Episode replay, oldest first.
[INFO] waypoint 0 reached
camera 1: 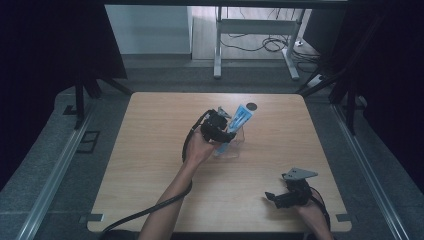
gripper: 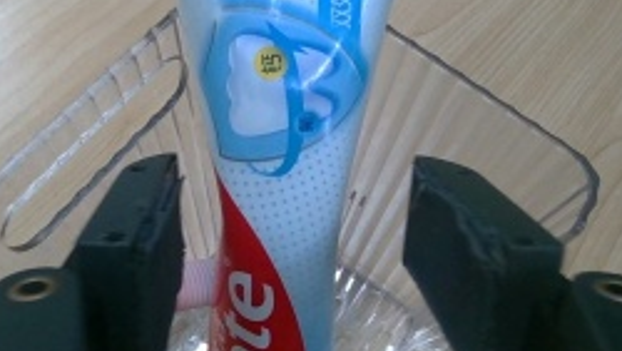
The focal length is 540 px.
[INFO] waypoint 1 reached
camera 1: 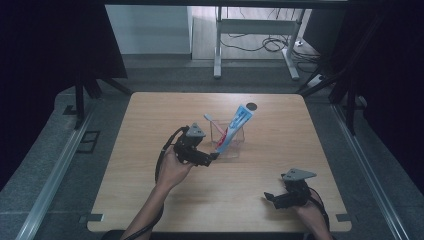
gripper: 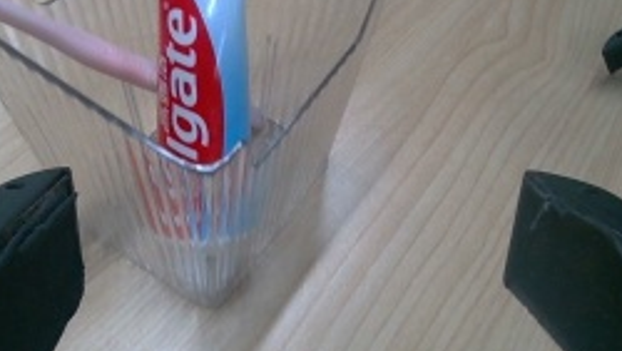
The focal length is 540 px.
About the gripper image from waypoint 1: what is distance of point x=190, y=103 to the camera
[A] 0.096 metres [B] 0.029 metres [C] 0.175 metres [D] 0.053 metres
C
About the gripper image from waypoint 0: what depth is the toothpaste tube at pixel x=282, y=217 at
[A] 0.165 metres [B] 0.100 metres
B
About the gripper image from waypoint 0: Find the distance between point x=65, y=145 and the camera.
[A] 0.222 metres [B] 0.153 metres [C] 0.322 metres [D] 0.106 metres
A
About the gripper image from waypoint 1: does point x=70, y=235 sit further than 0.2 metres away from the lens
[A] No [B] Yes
A
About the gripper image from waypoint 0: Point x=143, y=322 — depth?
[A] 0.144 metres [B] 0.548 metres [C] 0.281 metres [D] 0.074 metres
D
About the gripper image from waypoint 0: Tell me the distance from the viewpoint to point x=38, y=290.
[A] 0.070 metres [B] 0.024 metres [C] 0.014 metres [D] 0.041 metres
A
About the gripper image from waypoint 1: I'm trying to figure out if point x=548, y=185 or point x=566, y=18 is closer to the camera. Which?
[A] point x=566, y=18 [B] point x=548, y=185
B
